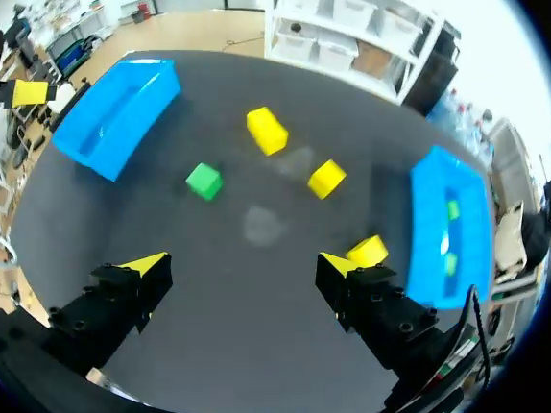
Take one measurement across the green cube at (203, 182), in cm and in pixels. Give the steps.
True size ~ 3.7 cm
Opposite edges: (196, 192), (215, 169)
Size in pixels = sqrt((215 - 196)**2 + (192 - 169)**2) = 30 px
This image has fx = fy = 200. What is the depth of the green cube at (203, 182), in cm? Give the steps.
Distance from the camera = focal length * true size / size in pixels = 200 * 3.7 / 30 = 24.7 cm
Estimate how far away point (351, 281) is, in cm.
7.0
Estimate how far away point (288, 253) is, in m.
0.225
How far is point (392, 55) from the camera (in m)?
0.994
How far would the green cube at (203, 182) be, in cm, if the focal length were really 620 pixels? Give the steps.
Distance from the camera = focal length * true size / size in pixels = 620 * 3.7 / 30 = 76.5 cm
